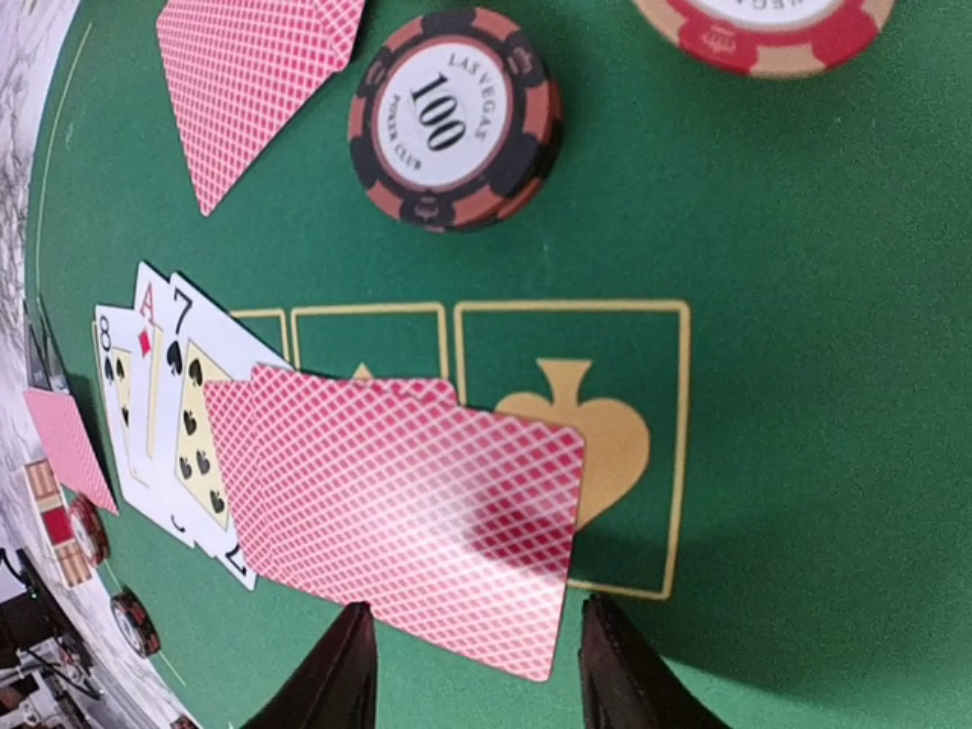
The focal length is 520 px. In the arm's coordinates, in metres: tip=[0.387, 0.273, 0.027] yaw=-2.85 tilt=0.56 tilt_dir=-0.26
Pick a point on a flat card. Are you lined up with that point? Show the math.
Flat card: pixel (395, 509)
Where the gripper would land: (506, 594)
Offset right in the image ≈ -0.027 m
Offset up in the image ≈ 0.014 m
Image right, in the arm's axes = (cos(yaw), sin(yaw)) = (cos(-2.85), sin(-2.85)) = (-0.958, -0.287)
Image up, in the arm's axes = (-sin(yaw), cos(yaw)) = (0.287, -0.958)
Move = offset right × image right + offset up × image up = -0.027 × (-0.958, -0.287) + 0.014 × (0.287, -0.958) = (0.030, -0.006) m
Target = tip + move = (0.387, 0.273) + (0.030, -0.006) = (0.417, 0.267) m
Length of the move = √(0.030² + (-0.006)²) = 0.031 m
Lined up (within 0.02 m)? 0.031 ≥ 0.02, so no
